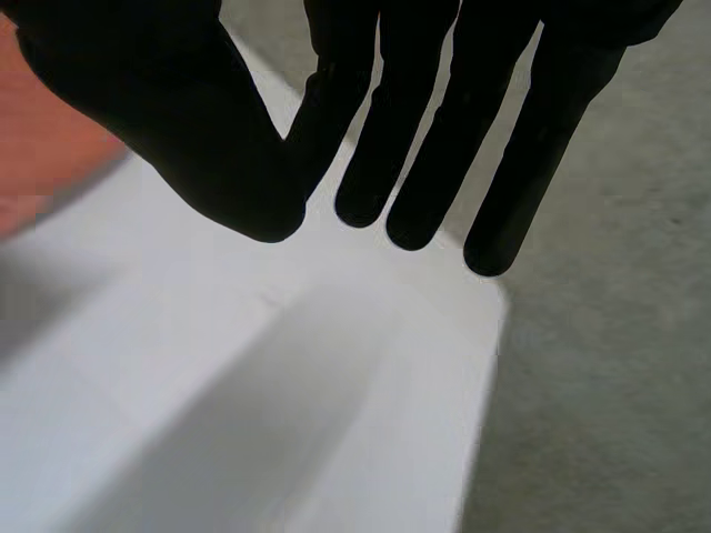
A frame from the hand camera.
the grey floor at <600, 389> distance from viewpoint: 72.3 cm
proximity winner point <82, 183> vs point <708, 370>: Point <82, 183>
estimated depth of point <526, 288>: 70.2 cm
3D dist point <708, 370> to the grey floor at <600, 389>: 14.9 cm
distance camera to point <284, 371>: 35.8 cm
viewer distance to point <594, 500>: 83.4 cm
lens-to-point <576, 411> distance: 76.2 cm
